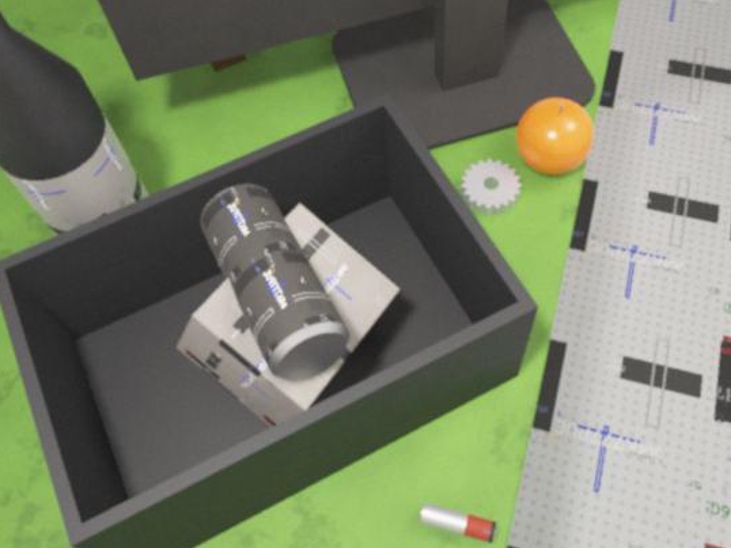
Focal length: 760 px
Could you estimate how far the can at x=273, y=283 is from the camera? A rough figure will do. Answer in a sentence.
In camera coordinates, the can at x=273, y=283 has a depth of 46 cm.
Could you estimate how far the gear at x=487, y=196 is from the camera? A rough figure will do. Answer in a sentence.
In camera coordinates, the gear at x=487, y=196 has a depth of 64 cm.
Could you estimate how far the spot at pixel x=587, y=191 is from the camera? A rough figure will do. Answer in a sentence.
In camera coordinates, the spot at pixel x=587, y=191 has a depth of 160 cm.
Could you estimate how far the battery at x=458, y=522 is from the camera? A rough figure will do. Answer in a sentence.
In camera coordinates, the battery at x=458, y=522 has a depth of 51 cm.
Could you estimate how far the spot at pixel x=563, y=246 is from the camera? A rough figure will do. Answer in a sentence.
In camera coordinates, the spot at pixel x=563, y=246 has a depth of 62 cm.
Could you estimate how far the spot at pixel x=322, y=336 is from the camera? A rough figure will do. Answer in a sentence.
In camera coordinates, the spot at pixel x=322, y=336 has a depth of 45 cm.
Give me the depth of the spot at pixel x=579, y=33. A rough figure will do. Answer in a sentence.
Seen from the camera, the spot at pixel x=579, y=33 lies at a depth of 74 cm.
